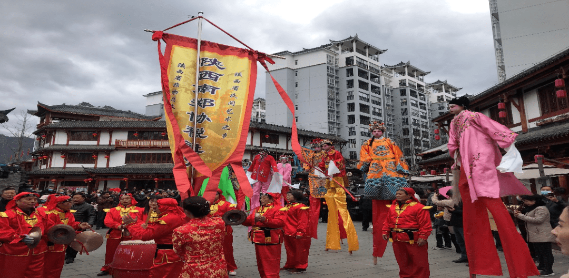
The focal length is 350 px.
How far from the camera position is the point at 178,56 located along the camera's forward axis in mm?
5242

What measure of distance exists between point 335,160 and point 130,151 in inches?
1180

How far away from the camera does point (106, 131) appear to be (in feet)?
111

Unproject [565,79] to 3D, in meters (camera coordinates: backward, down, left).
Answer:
(-12.35, -2.13, -10.01)

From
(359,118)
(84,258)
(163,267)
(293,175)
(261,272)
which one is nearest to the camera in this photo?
(163,267)

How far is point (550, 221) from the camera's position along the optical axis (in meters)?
6.60

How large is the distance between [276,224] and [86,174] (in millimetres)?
32174

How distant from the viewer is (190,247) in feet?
11.8

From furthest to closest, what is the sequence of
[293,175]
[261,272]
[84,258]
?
[293,175] > [84,258] > [261,272]

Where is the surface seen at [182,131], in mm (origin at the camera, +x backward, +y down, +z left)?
(-5066, -112, 1490)

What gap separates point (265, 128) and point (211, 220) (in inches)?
1176

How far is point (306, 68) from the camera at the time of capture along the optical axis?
51188mm

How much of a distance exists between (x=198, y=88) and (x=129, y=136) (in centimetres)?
3166

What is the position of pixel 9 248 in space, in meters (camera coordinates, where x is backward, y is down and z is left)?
(-4.70, 1.48, 3.73)

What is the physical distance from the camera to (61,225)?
14.7 feet

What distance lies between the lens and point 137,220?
18.1ft

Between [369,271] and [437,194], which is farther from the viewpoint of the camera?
[437,194]

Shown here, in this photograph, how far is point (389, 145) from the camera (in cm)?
673

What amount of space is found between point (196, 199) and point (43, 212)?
335 centimetres

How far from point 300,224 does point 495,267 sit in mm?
3001

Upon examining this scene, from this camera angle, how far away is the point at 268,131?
34375 mm

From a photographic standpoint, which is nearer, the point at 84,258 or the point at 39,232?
the point at 39,232

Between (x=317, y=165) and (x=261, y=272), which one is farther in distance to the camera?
(x=317, y=165)
